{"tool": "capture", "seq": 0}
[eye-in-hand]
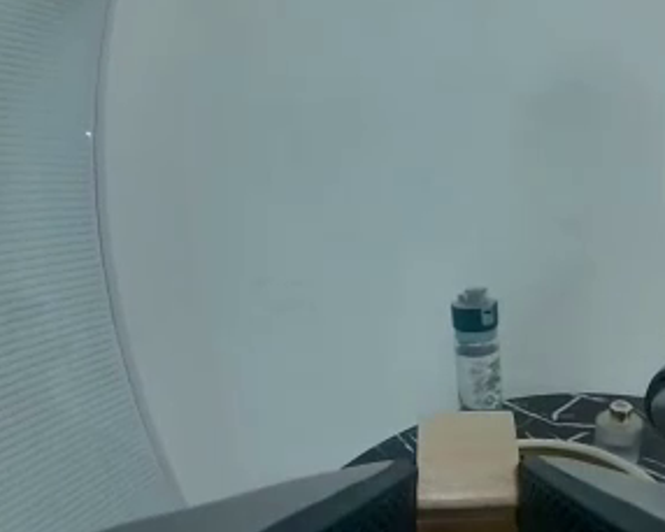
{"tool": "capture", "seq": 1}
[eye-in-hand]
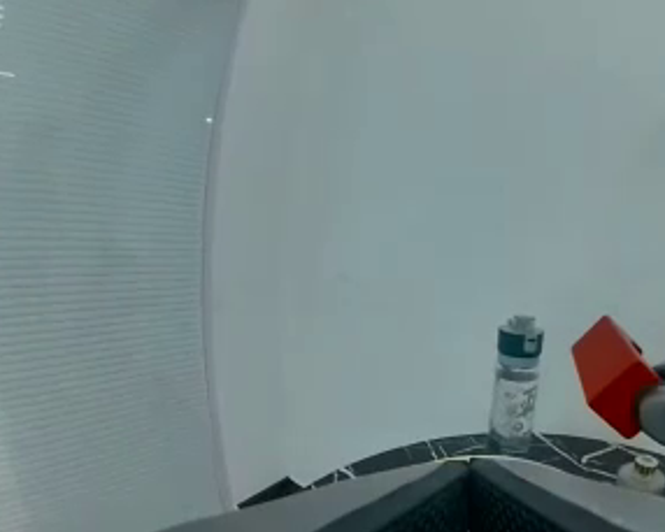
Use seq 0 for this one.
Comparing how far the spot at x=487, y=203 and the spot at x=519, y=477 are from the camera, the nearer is the spot at x=519, y=477.
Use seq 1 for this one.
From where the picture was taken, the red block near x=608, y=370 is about 4.3 in away.
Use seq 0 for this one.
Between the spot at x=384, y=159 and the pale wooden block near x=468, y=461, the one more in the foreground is the pale wooden block near x=468, y=461.
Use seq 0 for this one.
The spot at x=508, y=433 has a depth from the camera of 4.0 in.
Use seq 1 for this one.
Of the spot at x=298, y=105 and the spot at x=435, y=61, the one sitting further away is the spot at x=298, y=105.
